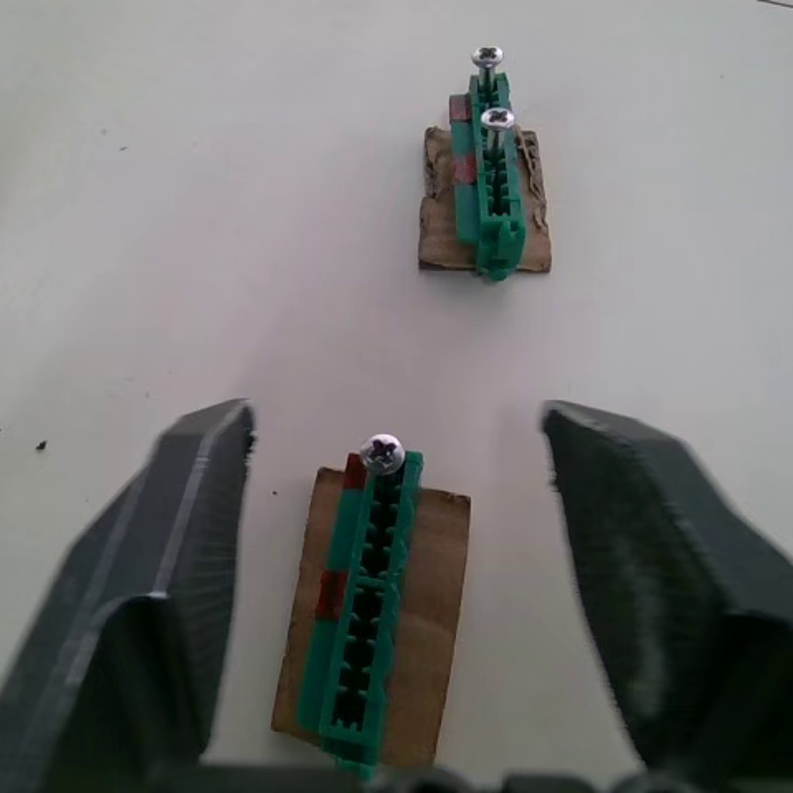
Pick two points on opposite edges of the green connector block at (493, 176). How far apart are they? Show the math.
Real size ≈ 1.4 cm
Edge pixels: (454, 181), (518, 174)
Apparent size = √((518 − 454)² + (181 − 174)²) = 64 px
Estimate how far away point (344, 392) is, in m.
0.129
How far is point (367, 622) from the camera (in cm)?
9.5
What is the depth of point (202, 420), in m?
0.087
